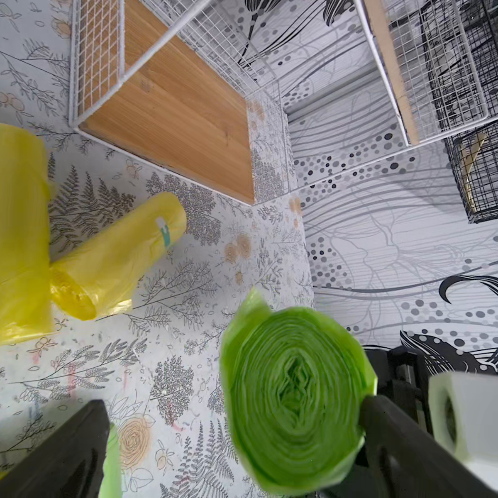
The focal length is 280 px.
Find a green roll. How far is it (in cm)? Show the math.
Position in the image: (295, 367)
Edges: (221, 376), (360, 426)
Size in the image = √((360 − 221)² + (426 − 376)²) = 148 px
Actual size ≈ 4.7 cm
Distance = focal length × actual size ÷ size in the image = 280 × 4.7 ÷ 148 = 8.9 cm
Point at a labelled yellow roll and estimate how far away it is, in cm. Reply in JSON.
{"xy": [96, 275], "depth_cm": 20.9}
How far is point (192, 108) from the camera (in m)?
0.393
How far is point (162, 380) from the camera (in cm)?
29.3
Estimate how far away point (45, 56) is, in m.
0.252
